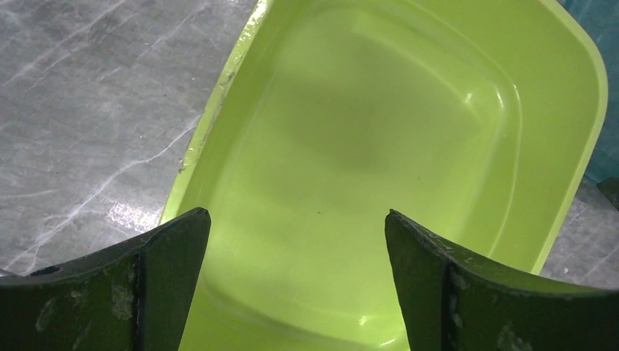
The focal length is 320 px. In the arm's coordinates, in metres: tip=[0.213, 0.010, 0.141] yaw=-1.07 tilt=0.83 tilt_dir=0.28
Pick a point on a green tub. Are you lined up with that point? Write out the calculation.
Green tub: at (417, 106)
Going straight down, the gripper lands at: (266, 184)
Offset right in the picture ≈ 0.143 m
Offset up in the picture ≈ 0.073 m
Picture right, in the arm's axes = (cos(yaw), sin(yaw)) = (cos(-1.07), sin(-1.07)) = (0.480, -0.877)
Picture up, in the arm's axes = (-sin(yaw), cos(yaw)) = (0.877, 0.480)
Move = offset right × picture right + offset up × picture up = 0.143 × (0.480, -0.877) + 0.073 × (0.877, 0.480) = (0.133, -0.090) m
Target = tip + move = (0.213, 0.010) + (0.133, -0.090) = (0.346, -0.080) m
Length of the move = √(0.133² + (-0.090)²) = 0.161 m
Lined up (within 0.02 m)? 0.161 ≥ 0.02, so no
